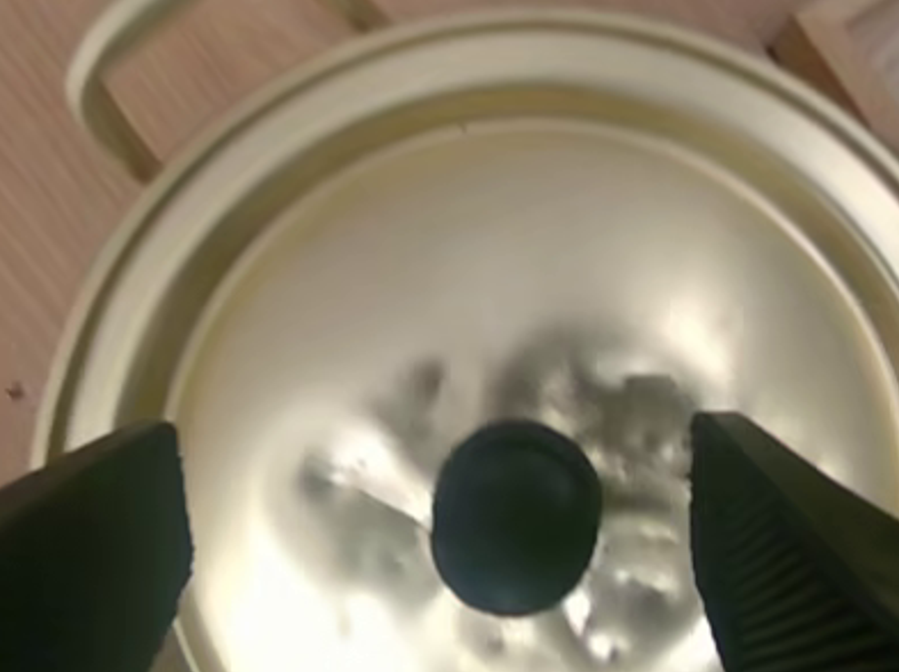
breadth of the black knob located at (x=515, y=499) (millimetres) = 24
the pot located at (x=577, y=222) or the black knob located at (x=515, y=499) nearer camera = black knob
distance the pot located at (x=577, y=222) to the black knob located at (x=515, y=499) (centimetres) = 5
